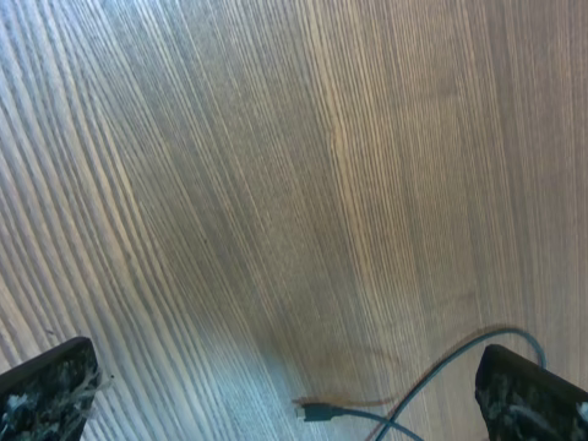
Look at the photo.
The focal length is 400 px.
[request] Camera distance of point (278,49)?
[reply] I'd say 23.1 cm.
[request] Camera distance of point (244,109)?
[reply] I'd say 23.4 cm.
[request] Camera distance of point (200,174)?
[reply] I'd say 23.7 cm.
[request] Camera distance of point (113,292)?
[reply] I'd say 24.1 cm.
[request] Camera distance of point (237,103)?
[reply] I'd say 23.2 cm.
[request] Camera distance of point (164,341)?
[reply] I'd say 26.0 cm.
